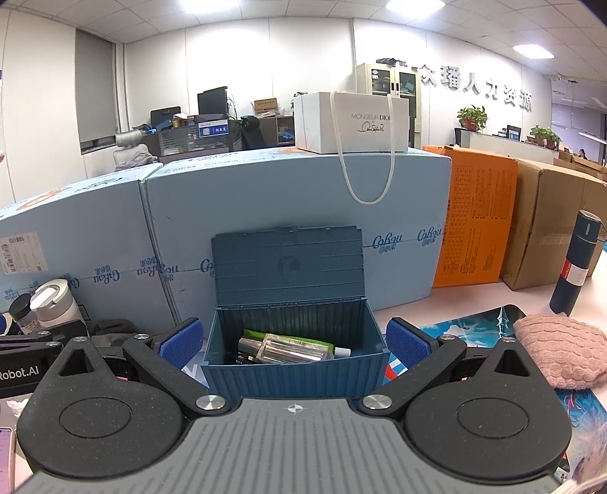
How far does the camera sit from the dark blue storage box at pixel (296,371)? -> It's roughly 1 foot from the lens.
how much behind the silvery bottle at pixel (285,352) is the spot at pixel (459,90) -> Roughly 11 feet farther from the camera.
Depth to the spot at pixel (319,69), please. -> Roughly 11 feet from the viewpoint.
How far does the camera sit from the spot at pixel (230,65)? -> About 11 feet from the camera.
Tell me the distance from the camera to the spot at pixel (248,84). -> That's 11 feet.
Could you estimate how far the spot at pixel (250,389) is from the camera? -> Around 1 foot.
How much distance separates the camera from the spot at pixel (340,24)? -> 10 feet from the camera.
